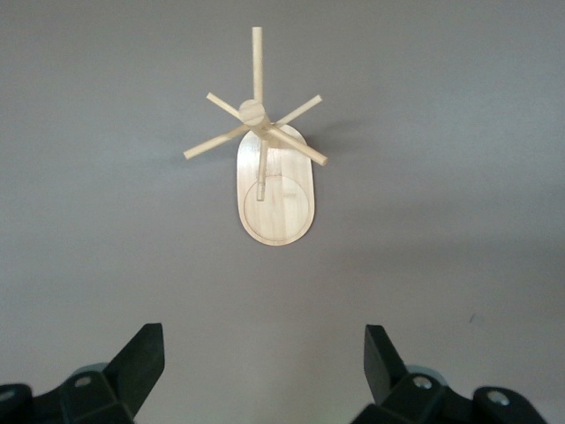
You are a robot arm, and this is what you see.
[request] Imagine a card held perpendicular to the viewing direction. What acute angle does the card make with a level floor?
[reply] 7 deg.
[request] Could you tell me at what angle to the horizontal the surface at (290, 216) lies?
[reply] 2 deg.
